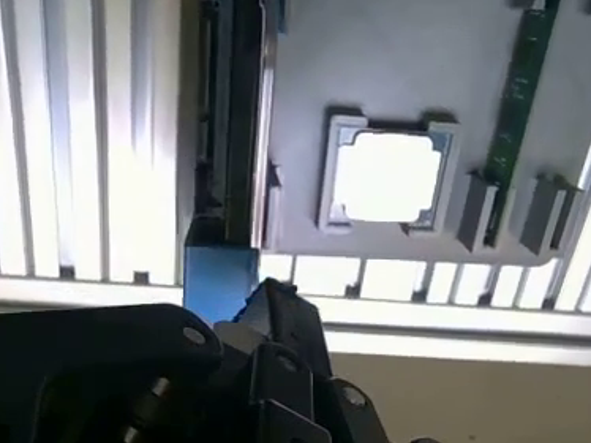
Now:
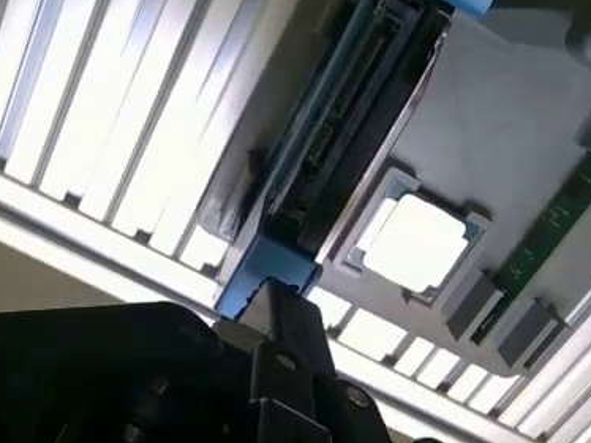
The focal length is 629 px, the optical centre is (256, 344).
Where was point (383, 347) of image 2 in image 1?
[408, 285]
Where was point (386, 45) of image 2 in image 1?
[215, 24]
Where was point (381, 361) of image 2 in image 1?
[411, 300]
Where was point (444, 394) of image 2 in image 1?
[488, 306]
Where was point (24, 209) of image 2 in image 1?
[28, 298]
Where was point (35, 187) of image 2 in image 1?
[31, 274]
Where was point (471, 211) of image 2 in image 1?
[430, 121]
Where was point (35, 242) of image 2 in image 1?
hidden
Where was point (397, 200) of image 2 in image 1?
[352, 143]
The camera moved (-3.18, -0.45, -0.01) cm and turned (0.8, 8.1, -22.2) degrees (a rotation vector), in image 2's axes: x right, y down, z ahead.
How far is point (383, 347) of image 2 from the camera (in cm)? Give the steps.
Same point in image 1: (408, 285)
Lens distortion: small
With the camera's turn undone = (408, 285) rotated by (-0.8, -8.1, 22.2) degrees = (327, 338)
Parallax in x = 327 − 383 = -56 px
Pixels from centre = 327 − 256 = 71 px
Depth = (focal length × move right − pixels from centre × move ahead) / parallax = (629 × (-3.18) − 71 × (-0.01)) / (-56) = (-2000.22 − (-0.71)) / (-56) = -1999.51 / (-56) = 35.7 cm
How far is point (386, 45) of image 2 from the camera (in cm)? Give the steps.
Same point in image 1: (215, 24)
Lens distortion: small
With the camera's turn undone = (215, 24) rotated by (-0.8, -8.1, 22.2) degrees = (251, 24)
Parallax in x = 251 − 386 = -135 px
Pixels from centre = 251 − 256 = -5 px
Depth = (focal length × move right − pixels from centre × move ahead) / parallax = (629 × (-3.18) − (-5) × (-0.01)) / (-135) = (-2000.22 − 0.05) / (-135) = -2000.27 / (-135) = 14.8 cm
